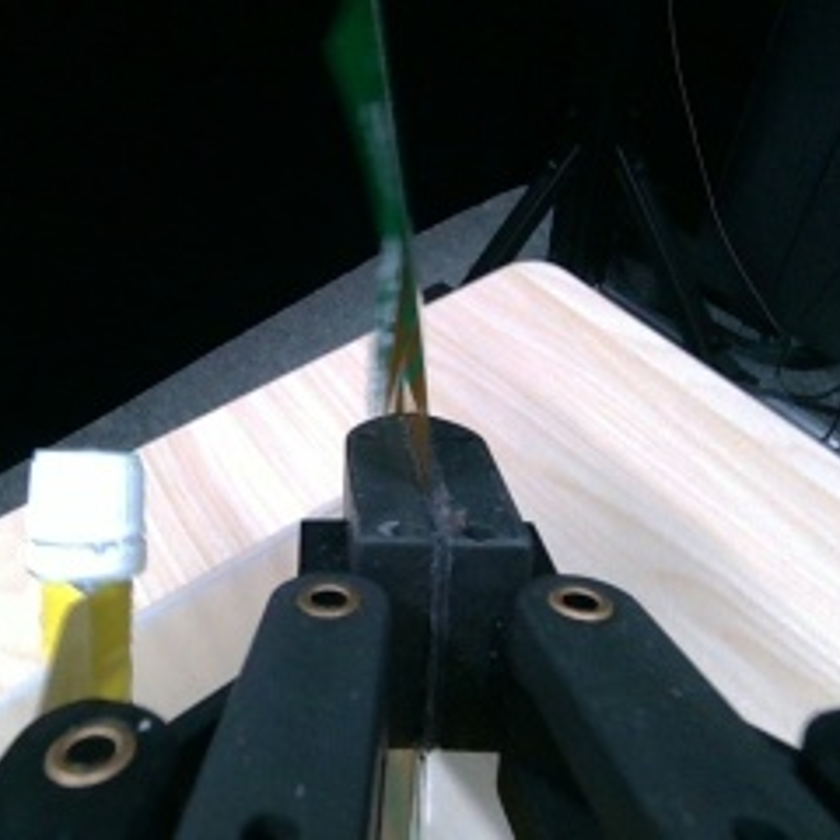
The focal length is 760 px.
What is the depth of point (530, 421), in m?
0.388
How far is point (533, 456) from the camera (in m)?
0.373
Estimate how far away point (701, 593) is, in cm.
31.7
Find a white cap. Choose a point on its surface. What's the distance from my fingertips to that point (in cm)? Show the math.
Where the fingertips would meet: at (391, 479), depth ≈ 11.2 cm
White cap: at (82, 516), depth ≈ 12.8 cm
Ahead = object depth − fingertip depth = 12.8 − 11.2 = 1.6 cm
Right of the fingertips ≈ -5.1 cm
Down from the fingertips ≈ 0.7 cm
Total distance = √(ahead² + right² + down²) = √(1.6² + (-5.1)² + 0.7²) = 5.4 cm
